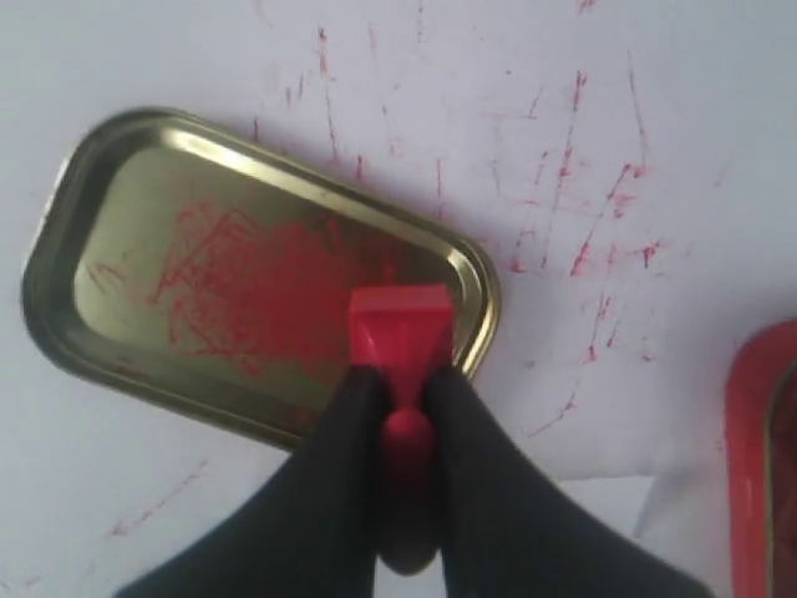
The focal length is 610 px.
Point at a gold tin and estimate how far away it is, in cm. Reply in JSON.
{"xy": [197, 262], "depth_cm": 18.7}
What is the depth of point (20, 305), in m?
0.183
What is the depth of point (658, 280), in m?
0.204
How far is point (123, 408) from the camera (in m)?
0.193
